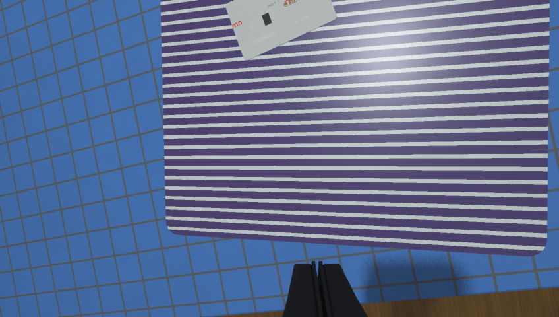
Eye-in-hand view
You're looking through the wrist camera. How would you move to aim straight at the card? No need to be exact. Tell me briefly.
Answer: Jog 12 millimeters left and 58 millimeters up.
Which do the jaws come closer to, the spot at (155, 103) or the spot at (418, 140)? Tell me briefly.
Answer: The spot at (418, 140) is nearer.
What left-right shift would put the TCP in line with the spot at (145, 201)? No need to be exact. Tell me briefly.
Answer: 138 millimeters left or so.
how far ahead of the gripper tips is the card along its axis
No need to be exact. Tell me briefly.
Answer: About 262 millimeters along the axis.
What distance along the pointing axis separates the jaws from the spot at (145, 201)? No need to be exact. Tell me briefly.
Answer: The spot at (145, 201): 249 millimeters.
